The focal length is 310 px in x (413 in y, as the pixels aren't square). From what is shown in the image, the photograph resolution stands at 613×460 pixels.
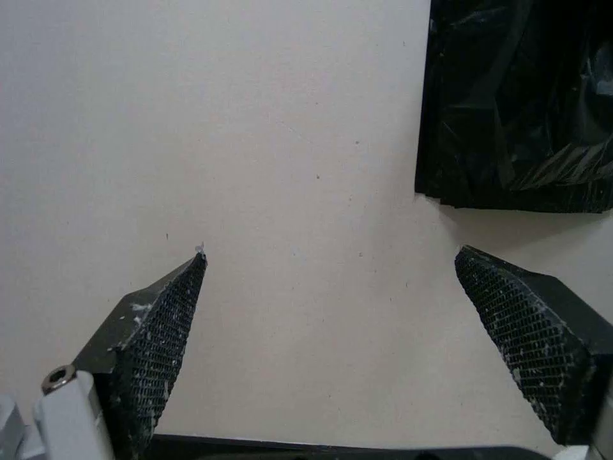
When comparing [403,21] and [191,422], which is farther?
[191,422]

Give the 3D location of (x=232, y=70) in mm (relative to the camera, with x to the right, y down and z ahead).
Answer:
(-114, -189, 484)

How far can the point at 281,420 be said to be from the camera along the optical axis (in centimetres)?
56.9

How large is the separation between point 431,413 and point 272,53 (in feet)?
1.720

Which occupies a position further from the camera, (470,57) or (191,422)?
(191,422)

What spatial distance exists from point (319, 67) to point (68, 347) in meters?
0.596

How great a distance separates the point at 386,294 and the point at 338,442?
0.749 feet

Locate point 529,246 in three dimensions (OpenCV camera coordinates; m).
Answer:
(0.351, 0.017, 0.482)

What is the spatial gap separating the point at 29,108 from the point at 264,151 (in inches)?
15.91

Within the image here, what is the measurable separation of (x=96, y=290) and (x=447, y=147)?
62.1 cm

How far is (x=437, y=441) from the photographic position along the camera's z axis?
55.1 centimetres

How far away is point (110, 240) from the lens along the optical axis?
0.544 metres

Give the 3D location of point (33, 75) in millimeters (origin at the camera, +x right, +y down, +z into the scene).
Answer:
(-450, -196, 511)

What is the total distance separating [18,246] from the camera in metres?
0.558

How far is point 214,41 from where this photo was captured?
1.572 ft

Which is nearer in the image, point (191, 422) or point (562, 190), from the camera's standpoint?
point (562, 190)

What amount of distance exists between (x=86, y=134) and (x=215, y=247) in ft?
0.848

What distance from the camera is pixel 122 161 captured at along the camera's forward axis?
1.707 feet

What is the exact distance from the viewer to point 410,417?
549 millimetres

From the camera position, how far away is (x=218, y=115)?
1.625ft

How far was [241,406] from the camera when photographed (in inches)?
22.48
